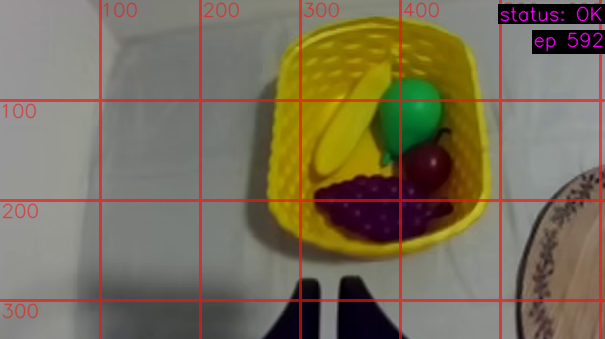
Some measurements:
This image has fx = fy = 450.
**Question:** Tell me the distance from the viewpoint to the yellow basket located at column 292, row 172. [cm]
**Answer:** 43.7

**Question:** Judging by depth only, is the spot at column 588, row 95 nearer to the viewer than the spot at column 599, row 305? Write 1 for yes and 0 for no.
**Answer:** 0

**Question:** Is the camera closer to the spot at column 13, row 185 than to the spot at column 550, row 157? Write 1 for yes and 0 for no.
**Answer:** 1

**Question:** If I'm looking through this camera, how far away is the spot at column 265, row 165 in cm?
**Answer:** 52.2

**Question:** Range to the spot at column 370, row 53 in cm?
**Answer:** 47.9

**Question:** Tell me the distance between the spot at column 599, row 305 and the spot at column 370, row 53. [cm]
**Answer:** 37.9

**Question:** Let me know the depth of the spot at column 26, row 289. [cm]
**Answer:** 40.0

